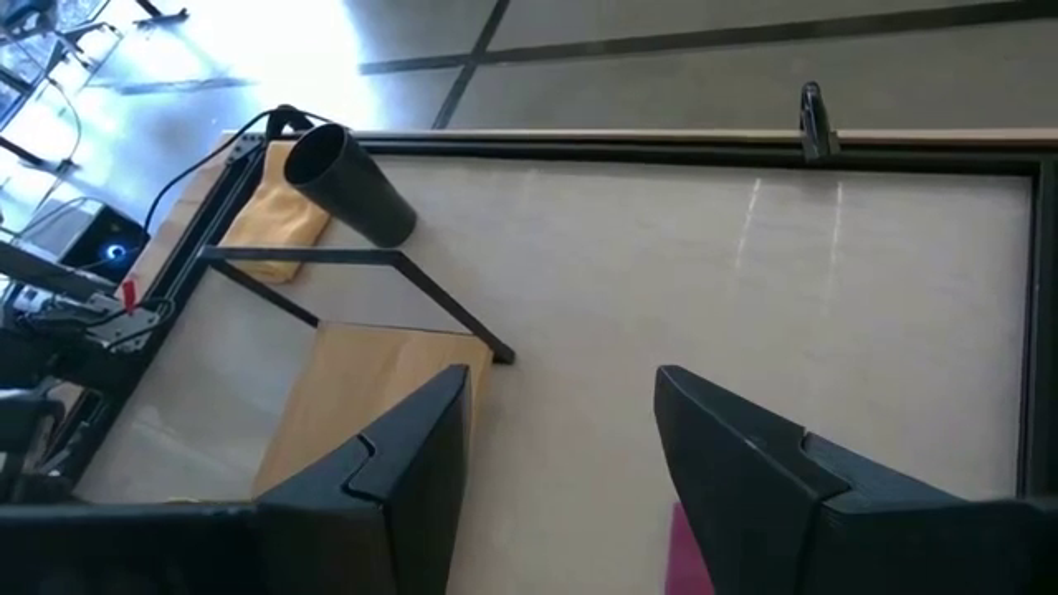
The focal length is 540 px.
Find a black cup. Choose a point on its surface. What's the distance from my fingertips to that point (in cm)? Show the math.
Where the fingertips would meet: at (578, 388), depth ≈ 10.9 cm
Black cup: at (333, 172), depth ≈ 49.2 cm
Ahead = object depth - fingertip depth = 49.2 - 10.9 = 38.3 cm
Right of the fingertips ≈ -18.7 cm
Down from the fingertips ≈ -13.2 cm
Straight-line distance = √(ahead² + right² + down²) = √(38.3² + (-18.7)² + (-13.2)²) = 44.6 cm
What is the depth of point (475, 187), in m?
0.593
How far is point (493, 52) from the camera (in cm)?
226.3
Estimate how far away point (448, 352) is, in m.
0.440
